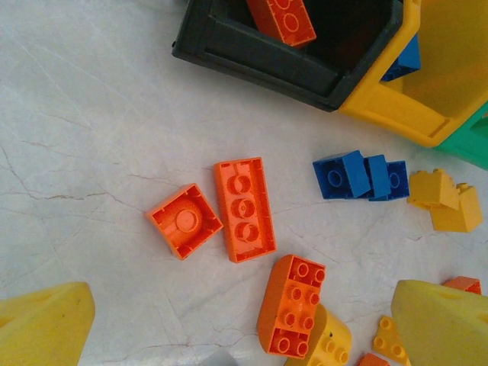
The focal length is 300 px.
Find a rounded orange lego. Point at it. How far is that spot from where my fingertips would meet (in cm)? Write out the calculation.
Where the fingertips would meet: at (242, 297), depth: about 9.3 cm
Rounded orange lego: at (292, 304), depth: about 19.6 cm
Forward = object depth - fingertip depth = 19.6 - 9.3 = 10.3 cm
Right of the fingertips: about 3.4 cm
Down from the fingertips: about 4.4 cm
Distance = sqrt(forward^2 + right^2 + down^2) = sqrt(10.3^2 + 3.4^2 + 4.4^2) = 11.7 cm
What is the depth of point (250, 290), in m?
0.204
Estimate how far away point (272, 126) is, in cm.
22.2
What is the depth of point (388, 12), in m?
0.174
